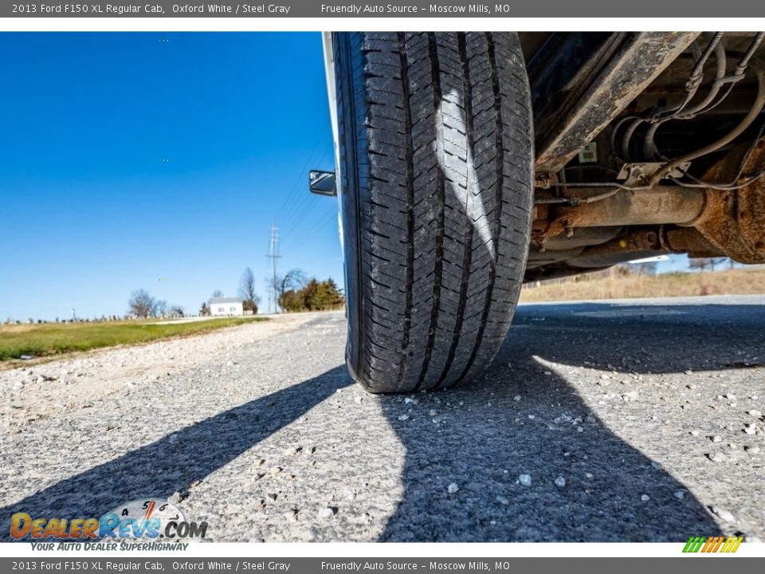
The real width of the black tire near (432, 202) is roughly 266 mm.
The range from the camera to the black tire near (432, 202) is 598 mm.
